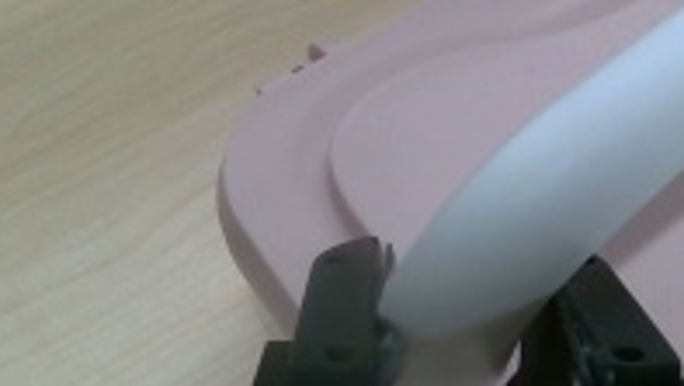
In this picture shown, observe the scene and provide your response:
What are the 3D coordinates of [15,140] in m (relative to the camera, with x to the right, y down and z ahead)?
(-0.129, -0.020, 0.308)

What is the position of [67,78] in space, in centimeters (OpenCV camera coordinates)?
(-11.1, -4.6, 31.7)

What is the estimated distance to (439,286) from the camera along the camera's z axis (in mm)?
91

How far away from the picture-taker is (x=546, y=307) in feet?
0.30

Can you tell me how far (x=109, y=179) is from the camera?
307 mm

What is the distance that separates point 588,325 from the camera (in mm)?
82

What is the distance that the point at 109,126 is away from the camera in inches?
12.34

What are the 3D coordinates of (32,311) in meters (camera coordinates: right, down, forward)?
(-0.117, 0.045, 0.290)

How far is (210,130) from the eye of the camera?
31.7 centimetres

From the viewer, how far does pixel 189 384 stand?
28.8cm

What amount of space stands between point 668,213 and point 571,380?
0.253 ft

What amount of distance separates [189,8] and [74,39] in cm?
4.9

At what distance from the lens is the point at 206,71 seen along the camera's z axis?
0.32 metres

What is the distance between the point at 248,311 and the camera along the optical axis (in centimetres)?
29.8

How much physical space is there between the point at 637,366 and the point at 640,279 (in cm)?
6.9
